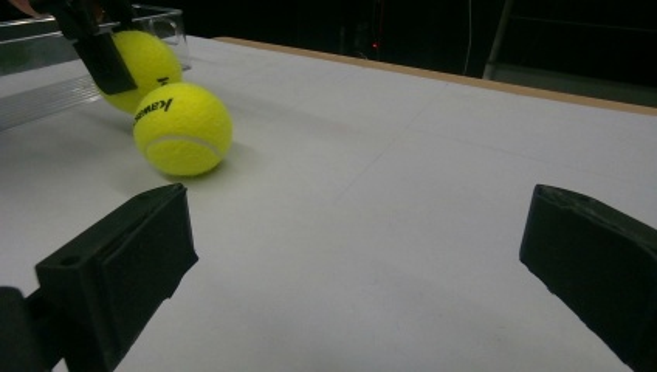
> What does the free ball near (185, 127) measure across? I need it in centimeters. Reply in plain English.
The free ball near (185, 127) has a width of 6.2 cm.
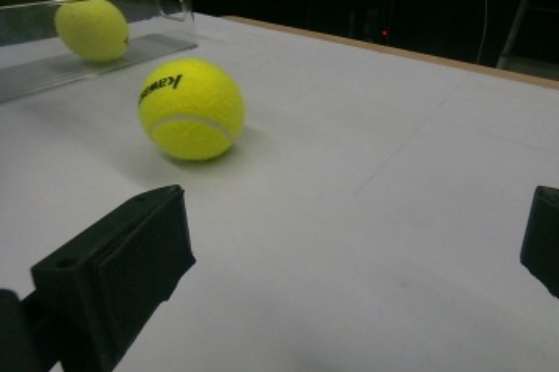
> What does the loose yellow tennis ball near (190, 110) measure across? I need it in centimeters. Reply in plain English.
The loose yellow tennis ball near (190, 110) has a width of 6.2 cm.
